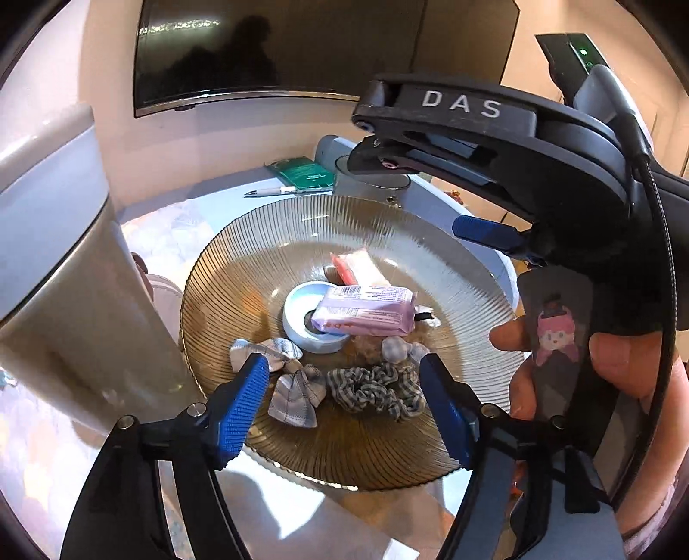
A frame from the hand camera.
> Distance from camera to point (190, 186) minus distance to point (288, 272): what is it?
Estimated 100 millimeters.
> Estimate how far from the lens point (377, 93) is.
Roughly 66 millimeters from the viewpoint.
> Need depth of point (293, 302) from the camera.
Approximately 242 millimeters.
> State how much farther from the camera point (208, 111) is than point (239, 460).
Around 161 millimeters, I think.
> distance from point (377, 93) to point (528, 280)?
That's roughly 85 millimeters.
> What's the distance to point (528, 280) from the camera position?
84 millimeters, roughly.
